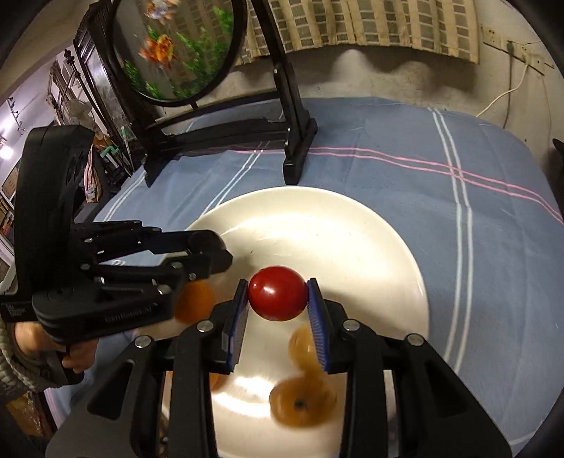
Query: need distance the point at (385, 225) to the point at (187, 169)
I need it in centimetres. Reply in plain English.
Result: Straight-line distance, the point at (385, 225) to the point at (187, 169): 36.7 centimeters.
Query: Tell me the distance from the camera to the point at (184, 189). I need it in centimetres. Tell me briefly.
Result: The depth of the point at (184, 189) is 34.4 centimeters.
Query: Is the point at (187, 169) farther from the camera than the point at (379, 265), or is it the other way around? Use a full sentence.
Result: Comparing how far the point at (187, 169) and the point at (379, 265) are from the camera, the farther is the point at (187, 169).
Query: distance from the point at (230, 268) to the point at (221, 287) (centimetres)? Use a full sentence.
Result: The point at (230, 268) and the point at (221, 287) sit about 2.2 centimeters from each other.
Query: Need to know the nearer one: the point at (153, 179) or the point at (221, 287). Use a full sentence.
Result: Depth-wise, of the point at (153, 179) and the point at (221, 287), the nearer is the point at (221, 287).
